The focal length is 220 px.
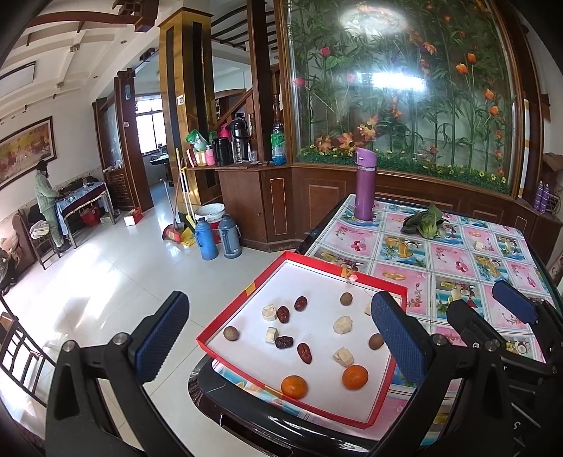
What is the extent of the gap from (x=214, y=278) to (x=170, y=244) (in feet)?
2.771

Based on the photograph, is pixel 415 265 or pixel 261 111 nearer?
pixel 415 265

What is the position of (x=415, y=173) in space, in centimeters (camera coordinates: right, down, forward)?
(92.5, -39.9, 122.4)

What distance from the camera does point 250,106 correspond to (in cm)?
168.0

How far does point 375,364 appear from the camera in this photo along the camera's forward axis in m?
0.243

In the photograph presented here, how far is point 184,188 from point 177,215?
1.593ft

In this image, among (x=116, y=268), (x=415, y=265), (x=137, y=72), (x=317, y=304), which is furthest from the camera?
(x=137, y=72)

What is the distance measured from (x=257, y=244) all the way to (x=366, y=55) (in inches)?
68.68

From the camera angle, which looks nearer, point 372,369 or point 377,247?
point 372,369

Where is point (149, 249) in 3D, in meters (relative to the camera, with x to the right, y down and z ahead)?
(-1.406, 0.188, 2.047)

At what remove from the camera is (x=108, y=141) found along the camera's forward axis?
3.033 metres

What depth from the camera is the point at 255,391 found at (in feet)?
0.746

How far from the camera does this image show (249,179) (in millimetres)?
1608

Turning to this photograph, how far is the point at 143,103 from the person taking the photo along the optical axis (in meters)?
3.801

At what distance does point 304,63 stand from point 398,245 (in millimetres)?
1465

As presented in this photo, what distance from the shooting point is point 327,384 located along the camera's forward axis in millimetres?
227

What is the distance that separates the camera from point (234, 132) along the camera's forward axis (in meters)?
1.737

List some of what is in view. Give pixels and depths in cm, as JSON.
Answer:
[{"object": "shallow red-rimmed tray", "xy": [246, 299], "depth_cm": 35.9}]
